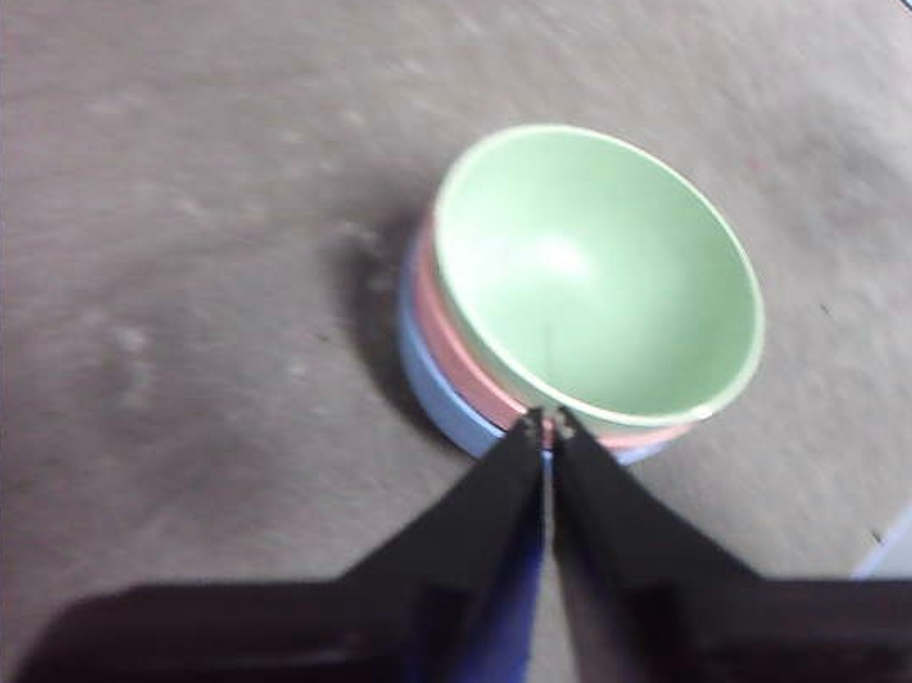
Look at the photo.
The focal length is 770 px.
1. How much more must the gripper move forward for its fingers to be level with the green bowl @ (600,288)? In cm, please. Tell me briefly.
Something like 27.2 centimetres.
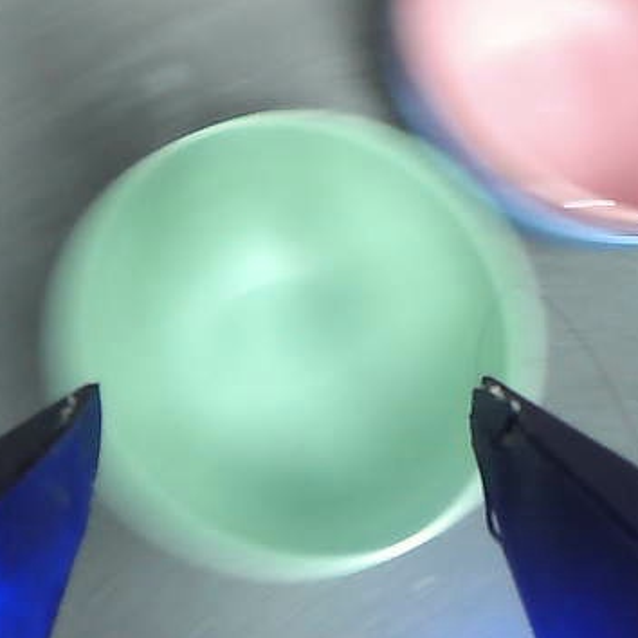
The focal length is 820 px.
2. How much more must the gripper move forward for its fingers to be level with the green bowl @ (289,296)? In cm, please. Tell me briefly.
Something like 20.2 centimetres.
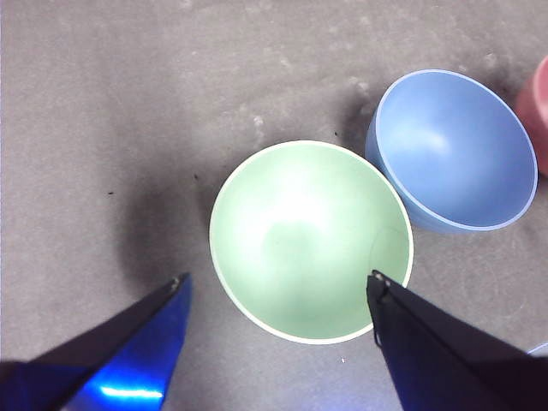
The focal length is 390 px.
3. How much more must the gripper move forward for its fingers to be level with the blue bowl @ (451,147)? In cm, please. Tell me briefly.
Something like 28.3 centimetres.
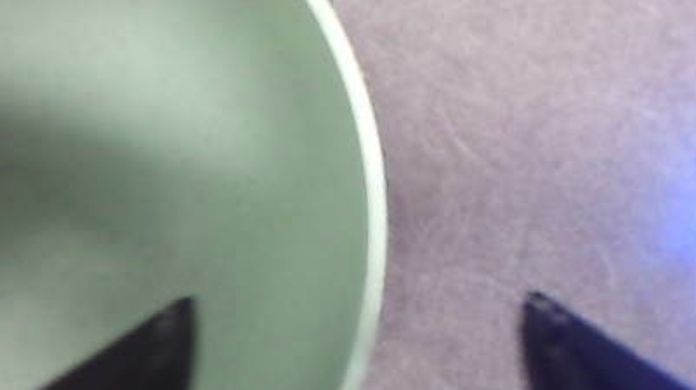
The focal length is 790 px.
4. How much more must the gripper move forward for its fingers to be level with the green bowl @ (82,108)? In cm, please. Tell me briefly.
Something like 9.7 centimetres.
